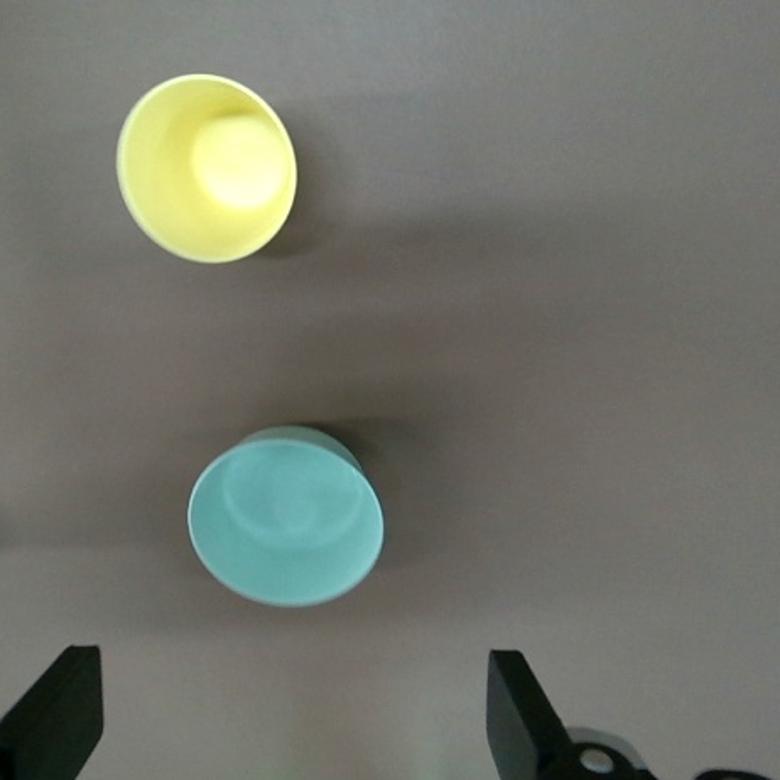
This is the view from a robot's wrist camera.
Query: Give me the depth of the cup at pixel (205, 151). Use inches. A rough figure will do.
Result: 14 in, roughly.
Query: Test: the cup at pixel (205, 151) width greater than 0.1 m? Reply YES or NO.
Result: NO
